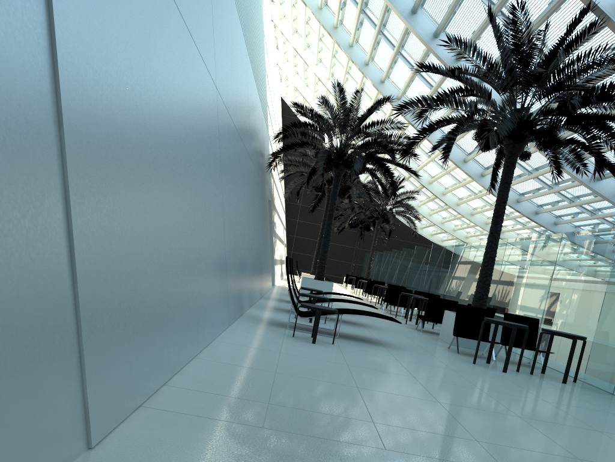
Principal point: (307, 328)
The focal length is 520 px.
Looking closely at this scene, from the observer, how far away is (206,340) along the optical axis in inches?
226

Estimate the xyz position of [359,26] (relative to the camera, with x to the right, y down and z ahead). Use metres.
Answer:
(1.99, -11.56, 20.05)

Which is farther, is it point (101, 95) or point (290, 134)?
point (290, 134)

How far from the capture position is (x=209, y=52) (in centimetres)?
670

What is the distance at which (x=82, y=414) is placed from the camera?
2.55 metres

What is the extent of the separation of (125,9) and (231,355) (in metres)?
3.20

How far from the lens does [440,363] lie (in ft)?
25.8

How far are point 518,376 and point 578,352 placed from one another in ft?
6.24

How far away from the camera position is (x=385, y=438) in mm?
3692

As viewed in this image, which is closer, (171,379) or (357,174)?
(171,379)

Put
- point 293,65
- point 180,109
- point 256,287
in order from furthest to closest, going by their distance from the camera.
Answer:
point 293,65
point 256,287
point 180,109

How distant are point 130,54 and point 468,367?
6.35 metres

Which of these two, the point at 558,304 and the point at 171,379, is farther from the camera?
the point at 558,304

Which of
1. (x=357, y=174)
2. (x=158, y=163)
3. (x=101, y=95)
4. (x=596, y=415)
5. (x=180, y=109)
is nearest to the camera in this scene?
(x=101, y=95)

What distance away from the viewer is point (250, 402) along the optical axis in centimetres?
395

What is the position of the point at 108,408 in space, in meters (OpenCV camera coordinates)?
(-1.08, 0.43, 2.83)

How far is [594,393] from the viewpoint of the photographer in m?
7.83

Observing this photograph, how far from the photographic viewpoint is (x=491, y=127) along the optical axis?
9182 millimetres

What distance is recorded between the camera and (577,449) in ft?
14.4

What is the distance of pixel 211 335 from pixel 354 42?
19.7 meters

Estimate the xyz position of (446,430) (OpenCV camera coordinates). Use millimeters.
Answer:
(1115, 815, 4201)

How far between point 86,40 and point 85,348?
159 cm

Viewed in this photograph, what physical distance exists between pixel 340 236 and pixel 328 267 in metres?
2.64
